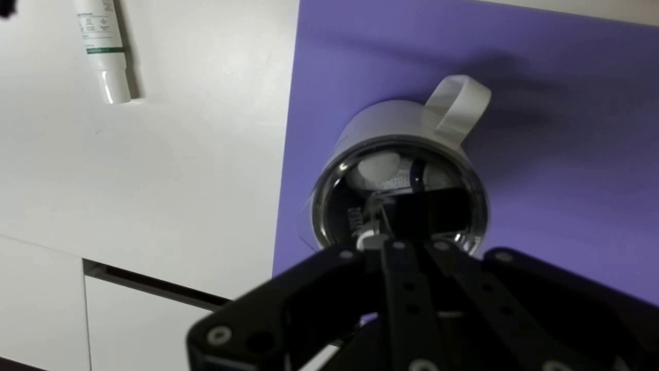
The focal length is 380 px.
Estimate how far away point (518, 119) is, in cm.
24.9
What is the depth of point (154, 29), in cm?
26.4
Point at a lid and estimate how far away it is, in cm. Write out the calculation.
Location: (110, 78)
Edges: (110, 69), (117, 103)
Size in the image = √((117 − 110)² + (103 − 69)²) = 35 px
Real size ≈ 2.3 cm
Depth = focal length × real size / size in the image = 380 × 2.3 / 35 = 25.0 cm
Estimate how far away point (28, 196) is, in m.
0.34
